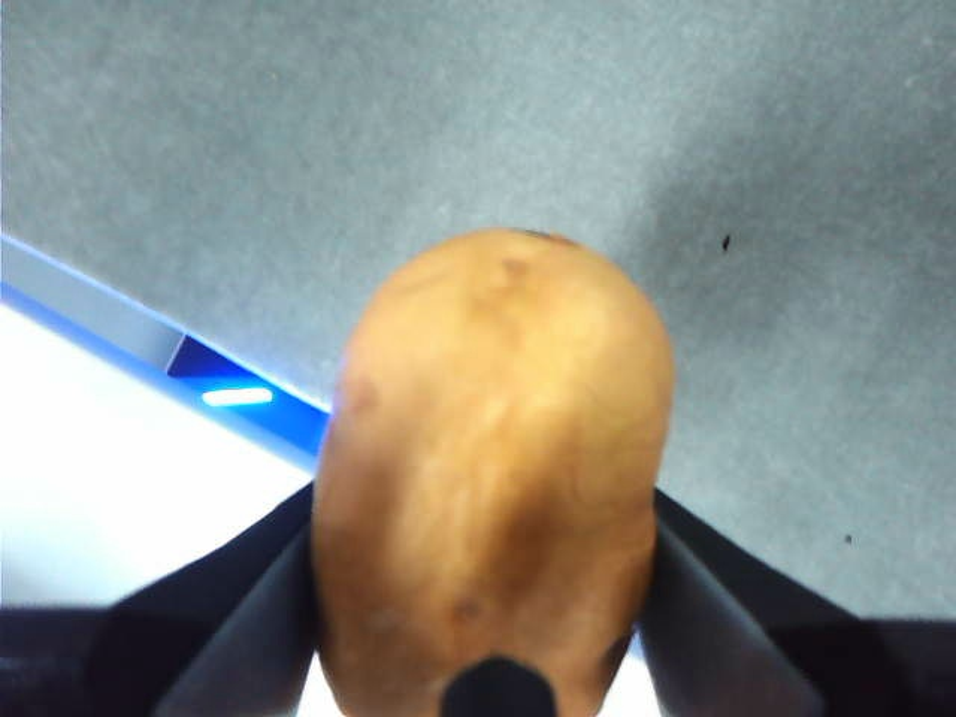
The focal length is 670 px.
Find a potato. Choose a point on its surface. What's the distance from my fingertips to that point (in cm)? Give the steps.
Where the fingertips would meet: pixel (489, 486), depth ~ 13.4 cm
Potato: pixel (483, 516), depth ~ 8.3 cm
Ahead = object depth - fingertip depth = 8.3 - 13.4 = -5.1 cm
Right of the fingertips ~ -0.1 cm
Down from the fingertips ~ -0.6 cm
Straight-line distance = sqrt(ahead**2 + right**2 + down**2) = sqrt((-5.1)**2 + (-0.1)**2 + (-0.6)**2) = 5.1 cm
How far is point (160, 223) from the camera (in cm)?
27.7
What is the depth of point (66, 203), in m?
0.279
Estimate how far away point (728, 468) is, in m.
0.271
